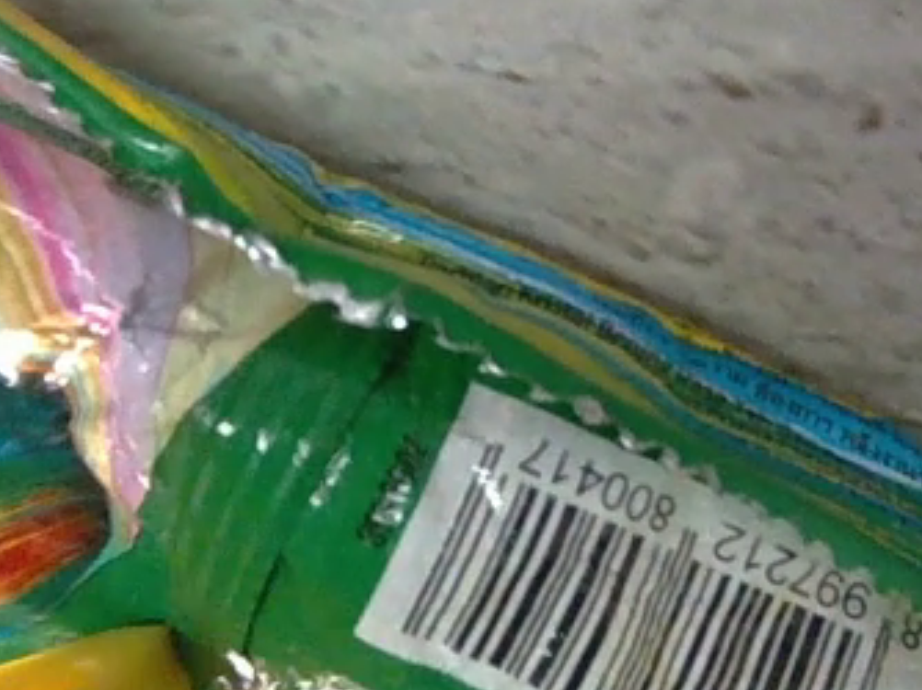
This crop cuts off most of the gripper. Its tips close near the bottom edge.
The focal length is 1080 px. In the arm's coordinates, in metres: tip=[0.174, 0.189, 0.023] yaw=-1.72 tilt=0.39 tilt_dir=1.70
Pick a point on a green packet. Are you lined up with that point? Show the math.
Green packet: at (570, 619)
Spot straight below the gripper: (557, 671)
Offset right in the picture ≈ 0.005 m
Offset up in the picture ≈ 0.019 m
Picture right, in the arm's axes = (cos(yaw), sin(yaw)) = (cos(-1.72), sin(-1.72)) = (-0.149, -0.989)
Picture up, in the arm's axes = (-sin(yaw), cos(yaw)) = (0.989, -0.149)
Move = offset right × picture right + offset up × picture up = 0.005 × (-0.149, -0.989) + 0.019 × (0.989, -0.149) = (0.018, -0.008) m
Goal = tip + move = (0.174, 0.189) + (0.018, -0.008) = (0.192, 0.181) m
Length of the move = √(0.018² + (-0.008)²) = 0.01970 m
Lined up (within 0.02 m)? 0.01970 < 0.02, so yes
